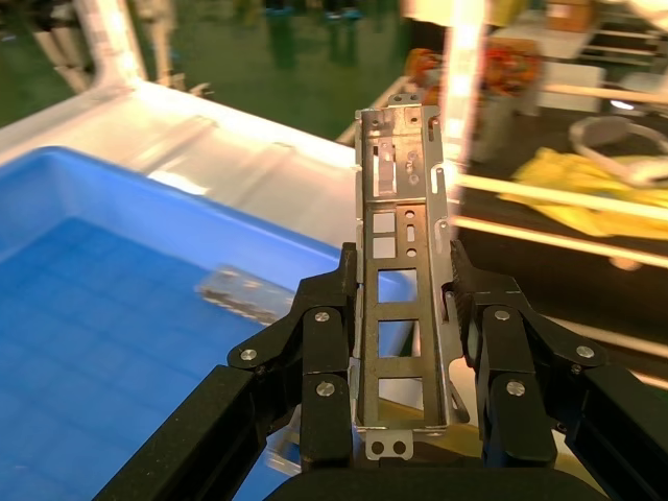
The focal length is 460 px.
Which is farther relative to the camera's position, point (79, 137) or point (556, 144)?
point (556, 144)

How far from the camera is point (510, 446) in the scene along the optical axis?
0.078 meters

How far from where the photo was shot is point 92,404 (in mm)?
334

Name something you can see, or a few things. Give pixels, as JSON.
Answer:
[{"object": "metal bar", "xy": [402, 270]}]

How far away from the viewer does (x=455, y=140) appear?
19.96 inches

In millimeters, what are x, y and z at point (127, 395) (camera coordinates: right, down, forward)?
(-148, 105, 340)

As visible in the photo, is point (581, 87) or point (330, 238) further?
point (581, 87)

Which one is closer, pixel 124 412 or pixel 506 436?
pixel 506 436

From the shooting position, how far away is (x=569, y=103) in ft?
4.657

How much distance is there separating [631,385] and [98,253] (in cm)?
44.8

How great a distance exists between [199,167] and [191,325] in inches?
10.59

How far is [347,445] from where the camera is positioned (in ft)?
0.269

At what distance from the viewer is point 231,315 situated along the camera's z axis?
1.305ft

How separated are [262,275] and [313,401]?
32.5 centimetres

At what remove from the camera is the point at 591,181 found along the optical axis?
3.371 feet

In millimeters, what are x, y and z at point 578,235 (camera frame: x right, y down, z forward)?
(532, -33, 940)

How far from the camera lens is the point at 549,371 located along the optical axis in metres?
0.106

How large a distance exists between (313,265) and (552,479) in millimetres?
317
